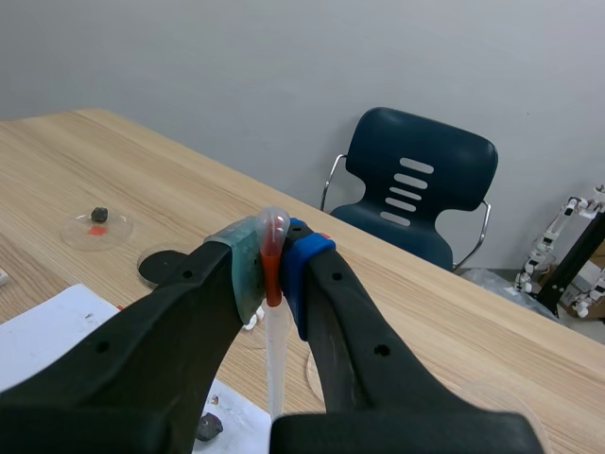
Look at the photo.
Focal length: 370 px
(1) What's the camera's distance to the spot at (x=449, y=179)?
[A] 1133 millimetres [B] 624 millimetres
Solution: A
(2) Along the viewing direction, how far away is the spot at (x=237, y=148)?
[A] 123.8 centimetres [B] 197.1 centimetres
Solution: A
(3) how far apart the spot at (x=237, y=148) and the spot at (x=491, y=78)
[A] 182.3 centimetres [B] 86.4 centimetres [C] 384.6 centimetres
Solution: B
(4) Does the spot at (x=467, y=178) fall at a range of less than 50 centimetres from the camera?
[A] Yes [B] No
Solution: B
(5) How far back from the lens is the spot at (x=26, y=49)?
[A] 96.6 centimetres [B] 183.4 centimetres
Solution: A
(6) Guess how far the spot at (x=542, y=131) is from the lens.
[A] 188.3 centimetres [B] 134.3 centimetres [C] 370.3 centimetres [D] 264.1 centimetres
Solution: B
